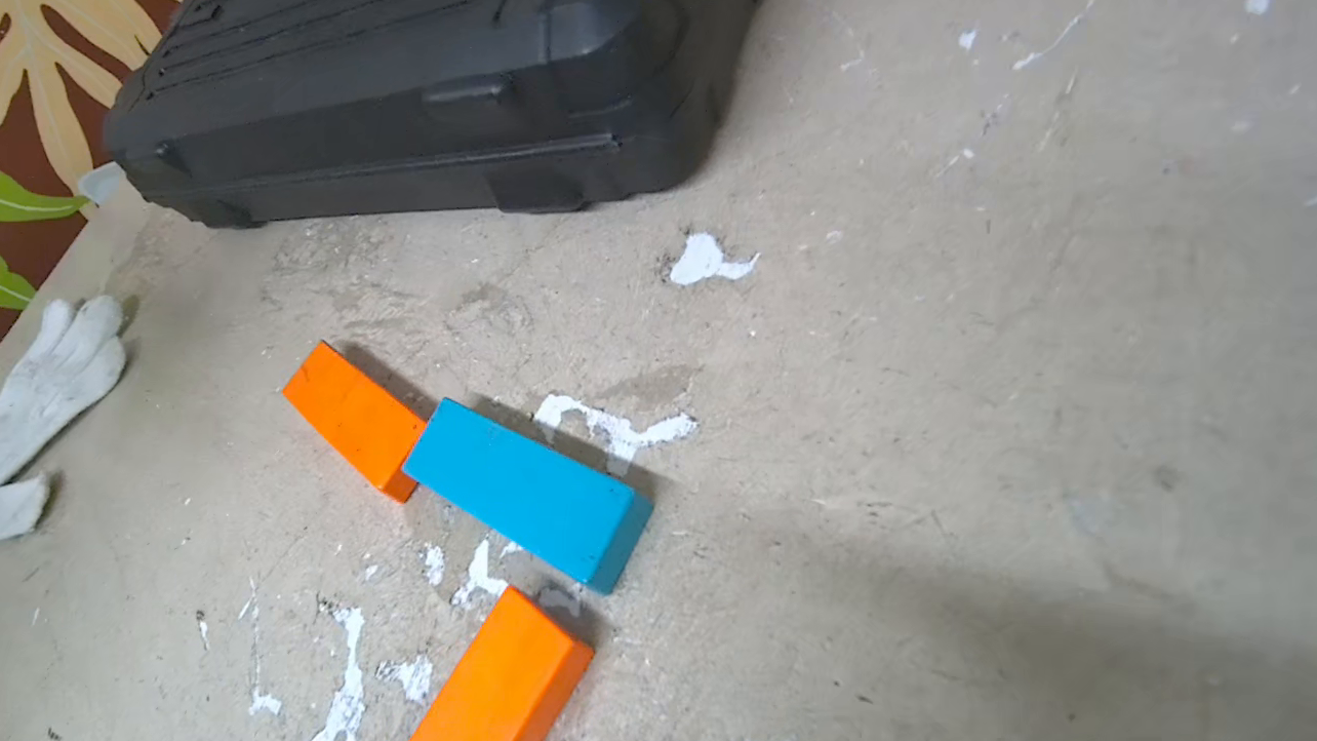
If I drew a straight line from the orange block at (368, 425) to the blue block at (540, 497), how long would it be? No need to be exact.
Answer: 4 inches
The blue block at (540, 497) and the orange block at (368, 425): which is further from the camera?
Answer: the orange block
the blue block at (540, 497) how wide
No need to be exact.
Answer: 1 inch
